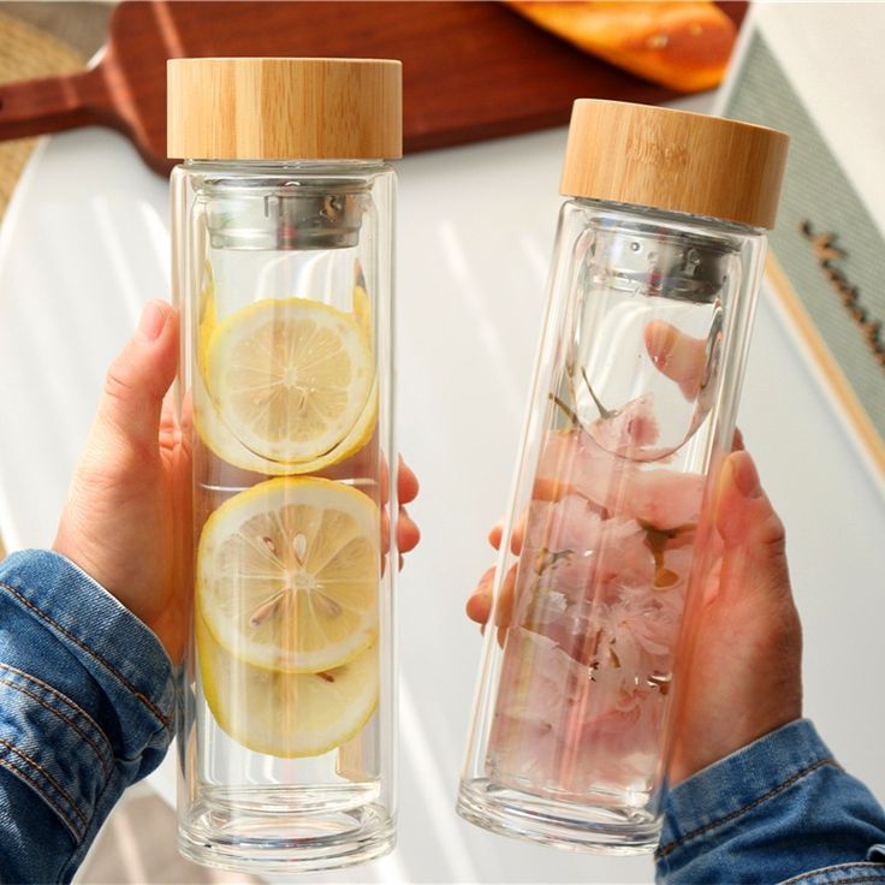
Q: I'm trying to figure out if pixel (433, 658) or the double-wall glass bottle near (289, 456) is closer to the camera. Which?
A: the double-wall glass bottle near (289, 456)
Q: How far does the camera sit from the lemon slice near (292, 574)?
A: approx. 57.2 cm
Q: Depth of the bamboo bottle lid near (285, 108) from the viewer?
A: approx. 54.5 cm
